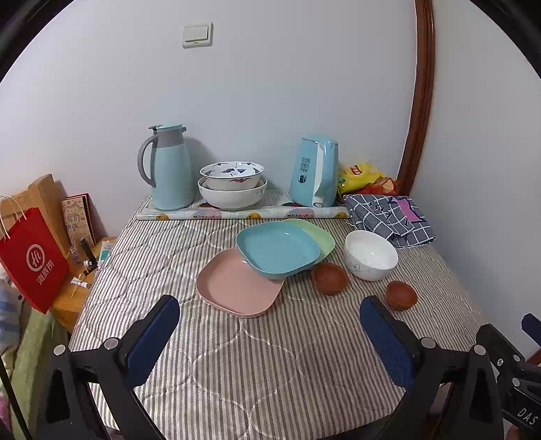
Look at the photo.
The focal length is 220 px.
pixel (210, 401) distance from viewpoint: 20.0 cm
more remote of pixel (285, 293) and pixel (253, 160): pixel (253, 160)
pixel (409, 279) compared to pixel (264, 127), nearer: pixel (409, 279)
depth to pixel (114, 193): 65.0 cm
pixel (252, 99) distance from viewpoint: 58.8 cm
estimated 3D distance, pixel (253, 160) to pixel (264, 127): 11.5 cm
